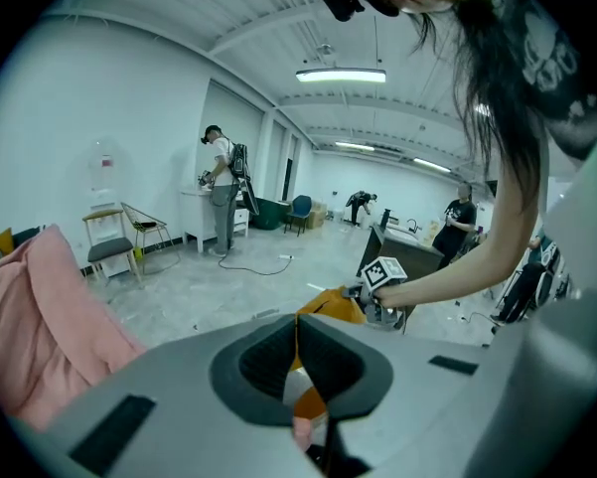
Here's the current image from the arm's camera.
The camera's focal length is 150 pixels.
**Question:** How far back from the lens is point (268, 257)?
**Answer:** roughly 1921 millimetres

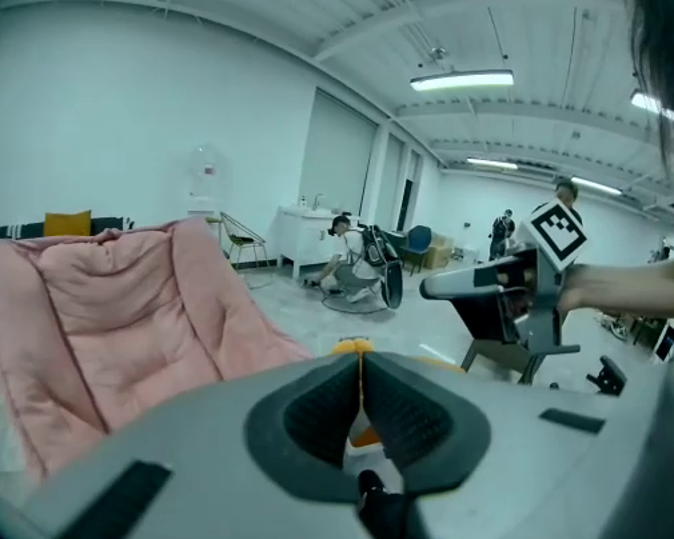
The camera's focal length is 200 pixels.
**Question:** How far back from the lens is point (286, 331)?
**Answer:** roughly 1449 millimetres

